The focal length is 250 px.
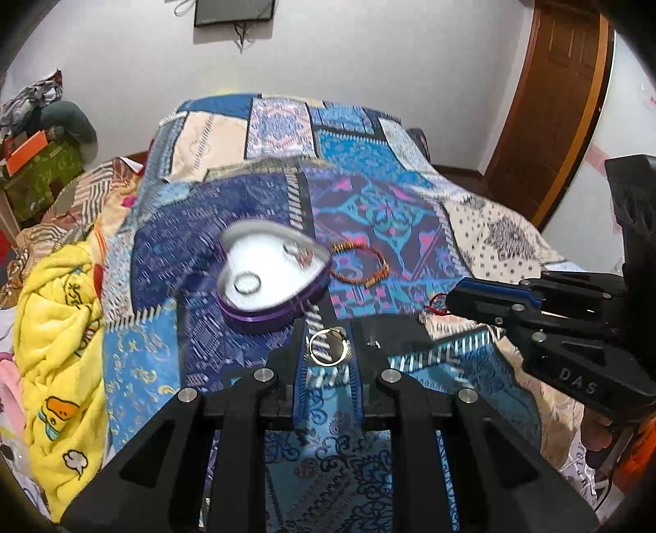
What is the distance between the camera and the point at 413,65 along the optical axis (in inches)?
44.92

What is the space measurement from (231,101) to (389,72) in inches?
44.00

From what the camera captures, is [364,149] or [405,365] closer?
[405,365]

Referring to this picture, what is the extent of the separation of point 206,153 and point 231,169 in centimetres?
10.0

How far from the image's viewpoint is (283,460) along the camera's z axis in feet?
0.408

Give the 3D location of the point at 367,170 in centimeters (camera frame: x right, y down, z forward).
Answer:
(8.7, -21.2, 53.7)

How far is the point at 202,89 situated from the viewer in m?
0.981

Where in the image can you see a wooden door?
[554,102]

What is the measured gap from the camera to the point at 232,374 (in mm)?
161

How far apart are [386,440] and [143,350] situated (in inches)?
8.07

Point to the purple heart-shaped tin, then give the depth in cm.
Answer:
[273, 279], 19.7 cm

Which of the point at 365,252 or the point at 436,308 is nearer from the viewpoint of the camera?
the point at 436,308

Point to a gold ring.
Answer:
(328,347)

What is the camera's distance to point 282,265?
0.207 metres

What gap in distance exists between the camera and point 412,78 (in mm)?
1215

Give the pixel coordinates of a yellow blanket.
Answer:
(58, 328)

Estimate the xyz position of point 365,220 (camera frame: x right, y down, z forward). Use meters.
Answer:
(0.042, -0.050, 0.284)

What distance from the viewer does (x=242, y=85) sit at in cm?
104.8

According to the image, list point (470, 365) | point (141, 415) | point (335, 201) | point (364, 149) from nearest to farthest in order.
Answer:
1. point (141, 415)
2. point (470, 365)
3. point (335, 201)
4. point (364, 149)

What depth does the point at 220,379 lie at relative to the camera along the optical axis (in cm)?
16.0

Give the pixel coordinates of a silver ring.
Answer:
(247, 284)

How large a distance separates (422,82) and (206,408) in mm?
1820

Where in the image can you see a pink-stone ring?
(299,251)
